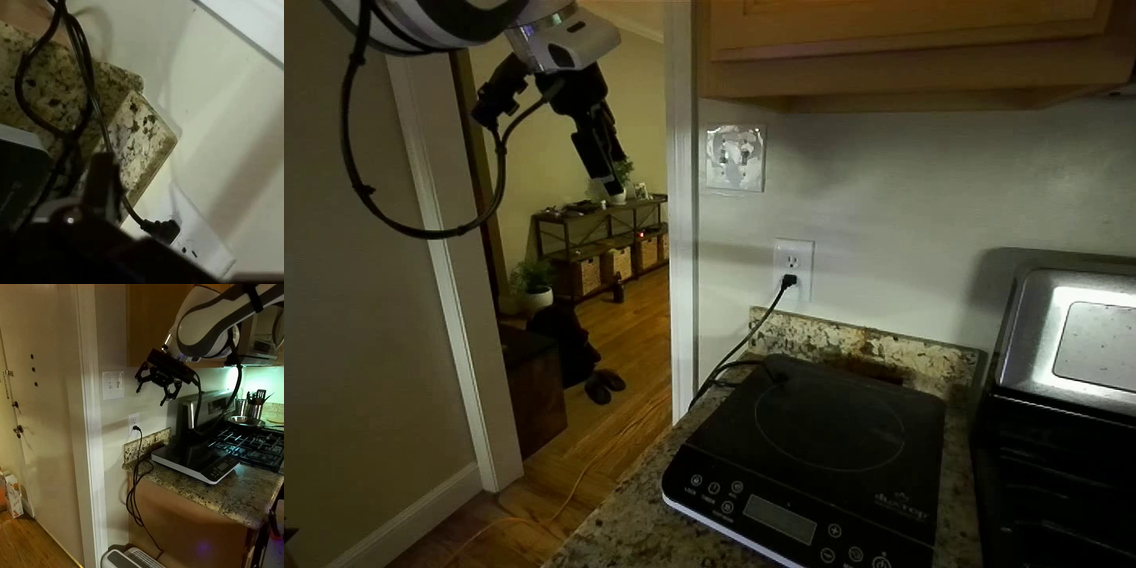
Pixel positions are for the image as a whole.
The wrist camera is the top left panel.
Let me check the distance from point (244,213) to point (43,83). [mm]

It comes to 271 millimetres.

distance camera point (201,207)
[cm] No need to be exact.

Its depth is about 52 centimetres.

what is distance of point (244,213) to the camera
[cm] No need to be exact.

47 centimetres or so.

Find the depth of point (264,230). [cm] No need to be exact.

45 centimetres from the camera.

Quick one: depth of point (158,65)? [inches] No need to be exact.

Estimated at 24 inches.

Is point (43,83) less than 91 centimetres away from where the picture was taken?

Yep.

